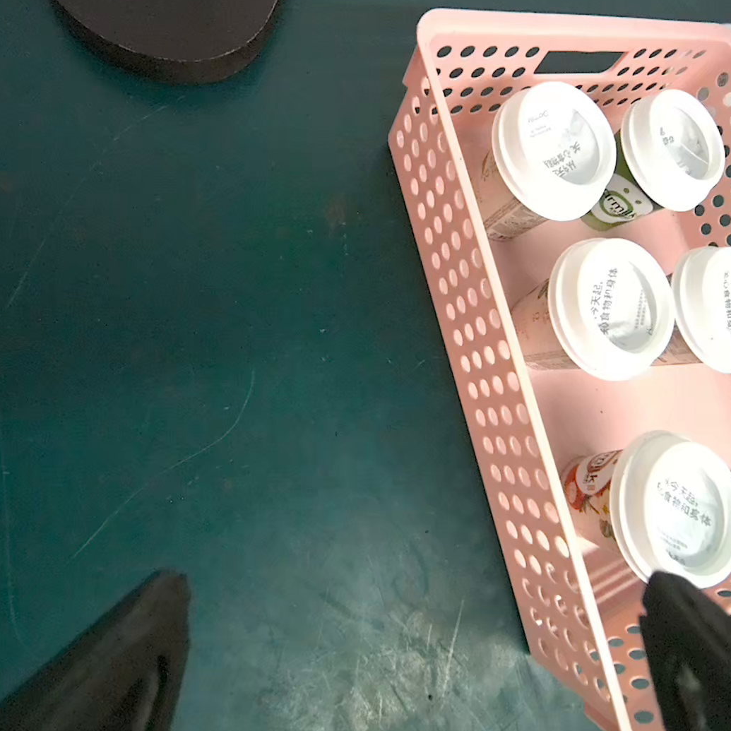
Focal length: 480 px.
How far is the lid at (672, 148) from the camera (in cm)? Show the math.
Real span ≈ 6.6 cm
Edges: (652, 98), (696, 205)
Span in the image = sqrt((696 - 652)^2 + (205 - 98)^2) = 116 px
Depth = focal length * real span / span in the image = 480 * 6.6 / 116 = 27.3 cm
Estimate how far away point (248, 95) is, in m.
0.28
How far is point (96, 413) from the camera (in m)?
0.22
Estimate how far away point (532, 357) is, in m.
0.29
